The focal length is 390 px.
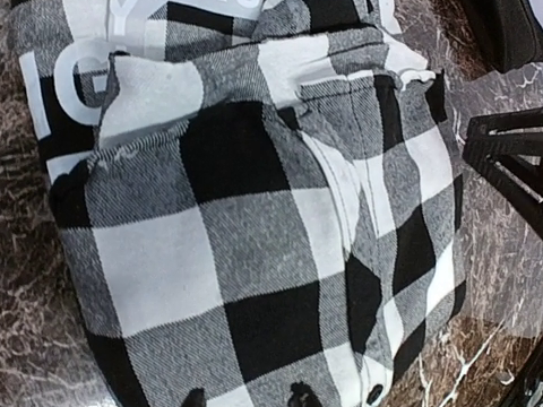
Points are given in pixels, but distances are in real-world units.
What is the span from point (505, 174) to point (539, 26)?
45.1cm

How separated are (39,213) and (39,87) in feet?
0.158

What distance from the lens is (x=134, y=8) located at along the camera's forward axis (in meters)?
0.134

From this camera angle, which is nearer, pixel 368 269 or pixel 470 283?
pixel 368 269

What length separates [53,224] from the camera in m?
0.134

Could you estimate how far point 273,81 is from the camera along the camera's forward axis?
16.5 cm

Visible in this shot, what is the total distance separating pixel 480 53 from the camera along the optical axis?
14.02 inches

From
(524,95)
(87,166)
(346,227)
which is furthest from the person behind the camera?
(524,95)

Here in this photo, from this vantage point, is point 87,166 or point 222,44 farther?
point 222,44

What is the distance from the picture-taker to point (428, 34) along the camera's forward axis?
0.292 metres

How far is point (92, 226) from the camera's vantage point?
0.373ft

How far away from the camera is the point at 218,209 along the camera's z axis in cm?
13.9

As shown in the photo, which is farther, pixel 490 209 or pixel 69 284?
pixel 490 209

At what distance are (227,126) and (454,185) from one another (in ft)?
0.534

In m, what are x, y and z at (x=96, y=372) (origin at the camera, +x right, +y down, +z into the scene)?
(-0.072, 0.072, 0.141)

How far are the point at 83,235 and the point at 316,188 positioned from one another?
0.090m

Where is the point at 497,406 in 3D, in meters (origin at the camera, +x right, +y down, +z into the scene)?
(0.290, 0.255, 0.391)

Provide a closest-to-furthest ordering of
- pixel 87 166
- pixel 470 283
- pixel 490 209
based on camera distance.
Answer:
pixel 87 166 < pixel 470 283 < pixel 490 209

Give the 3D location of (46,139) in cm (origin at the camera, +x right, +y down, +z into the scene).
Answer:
(-8.1, -2.3, 12.3)

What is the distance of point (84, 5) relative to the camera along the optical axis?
123 mm

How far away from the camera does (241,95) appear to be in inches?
6.25

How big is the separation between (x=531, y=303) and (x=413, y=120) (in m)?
0.397

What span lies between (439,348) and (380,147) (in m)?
0.204
